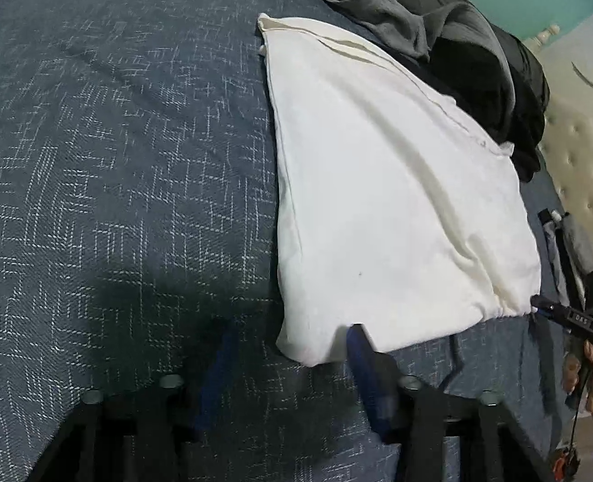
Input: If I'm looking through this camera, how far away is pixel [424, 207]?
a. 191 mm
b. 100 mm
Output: a.
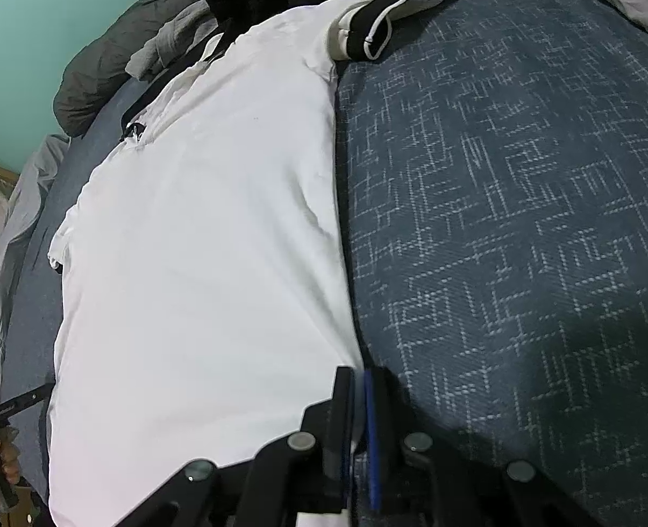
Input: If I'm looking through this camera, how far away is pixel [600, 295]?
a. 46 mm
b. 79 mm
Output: b.
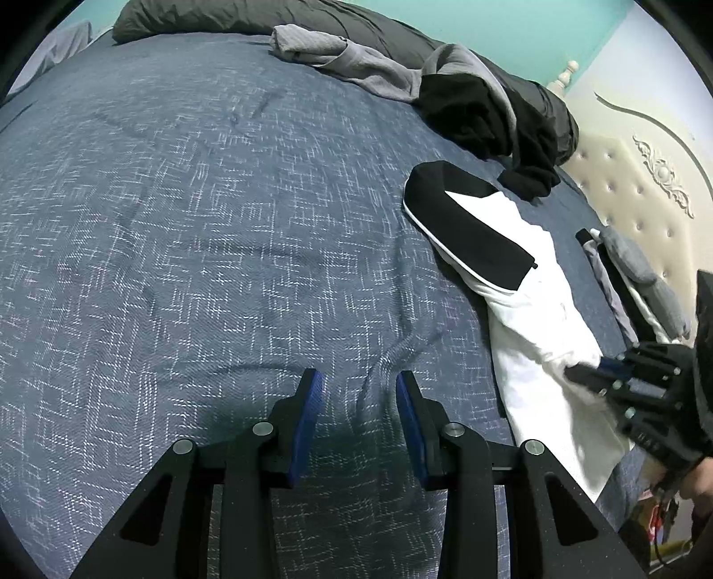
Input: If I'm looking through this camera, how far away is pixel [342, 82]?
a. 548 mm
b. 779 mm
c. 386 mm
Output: c.
